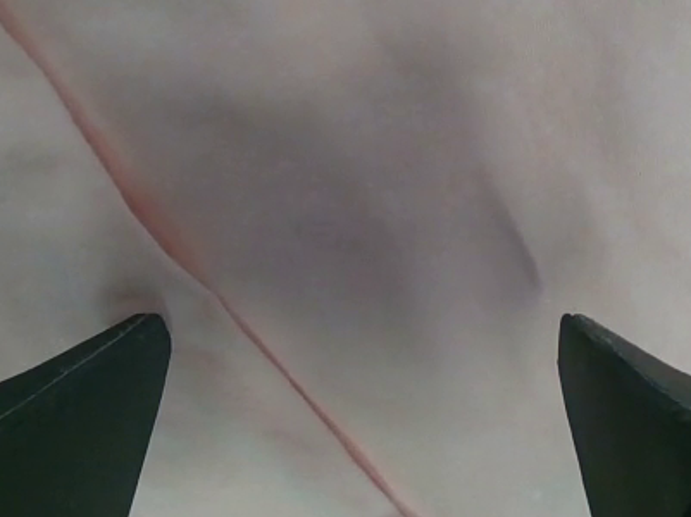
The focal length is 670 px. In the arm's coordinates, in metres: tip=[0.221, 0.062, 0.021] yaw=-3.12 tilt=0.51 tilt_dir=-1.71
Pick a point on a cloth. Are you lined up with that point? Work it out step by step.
Cloth: pixel (364, 88)
Where the gripper would land: (357, 304)
Gap right in the image ≈ 0.001 m
Gap up in the image ≈ 0.051 m
Image right, in the arm's axes = (cos(yaw), sin(yaw)) = (cos(-3.12), sin(-3.12)) = (-1.000, -0.022)
Image up, in the arm's axes = (-sin(yaw), cos(yaw)) = (0.022, -1.000)
Move = gap right × image right + gap up × image up = 0.001 × (-1.000, -0.022) + 0.051 × (0.022, -1.000) = (0.000, -0.051) m
New position = tip + move = (0.221, 0.062) + (0.000, -0.051) = (0.221, 0.011) m
Distance to move = √(0.000² + (-0.051)²) = 0.051 m
Lined up (within 0.02 m)? 0.051 ≥ 0.02, so no
